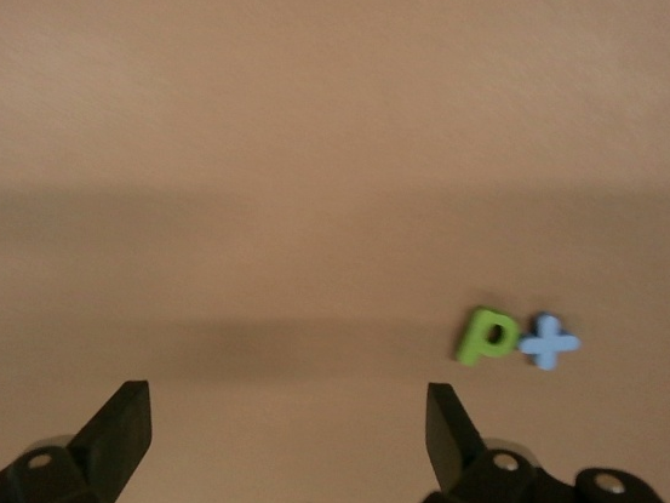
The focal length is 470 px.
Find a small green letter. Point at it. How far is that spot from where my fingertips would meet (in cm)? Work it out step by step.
Where the fingertips would meet: at (288, 409), depth ≈ 16.4 cm
Small green letter: at (476, 344), depth ≈ 24.5 cm
Forward = object depth − fingertip depth = 24.5 − 16.4 = 8.1 cm
Right of the fingertips ≈ 9.4 cm
Down from the fingertips ≈ -0.3 cm
Straight-line distance = √(forward² + right² + down²) = √(8.1² + 9.4² + (-0.3)²) = 12.4 cm
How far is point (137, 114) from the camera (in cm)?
23.5
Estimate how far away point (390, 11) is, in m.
0.223
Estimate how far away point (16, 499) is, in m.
0.093
